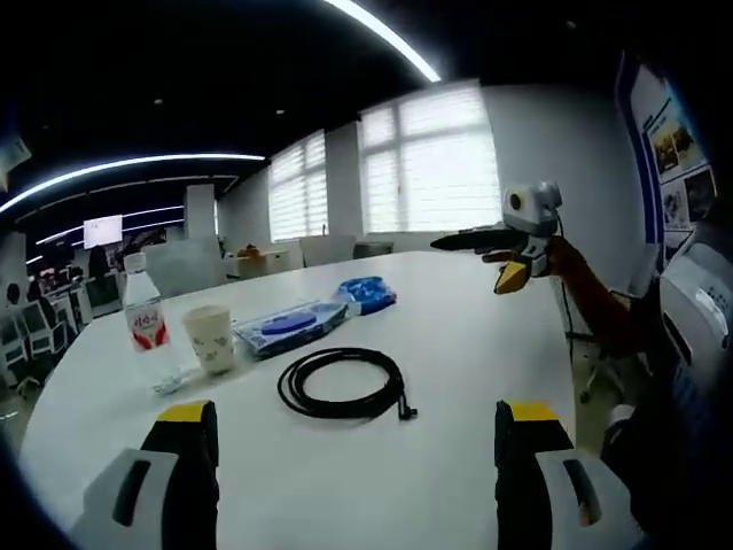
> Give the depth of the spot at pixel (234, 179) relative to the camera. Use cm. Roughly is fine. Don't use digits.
Five hundred eighteen centimetres
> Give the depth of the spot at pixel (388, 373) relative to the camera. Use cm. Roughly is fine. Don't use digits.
Twenty-six centimetres
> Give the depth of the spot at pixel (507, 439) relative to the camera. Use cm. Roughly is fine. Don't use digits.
Six centimetres
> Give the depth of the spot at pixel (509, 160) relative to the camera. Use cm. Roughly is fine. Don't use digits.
One hundred eighty-five centimetres
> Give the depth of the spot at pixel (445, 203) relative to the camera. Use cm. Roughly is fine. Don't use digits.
Two hundred thirty-nine centimetres
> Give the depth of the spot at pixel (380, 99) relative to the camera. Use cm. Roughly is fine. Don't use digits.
Two hundred fifty-nine centimetres
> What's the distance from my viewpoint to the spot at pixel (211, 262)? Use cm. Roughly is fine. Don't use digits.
One hundred six centimetres
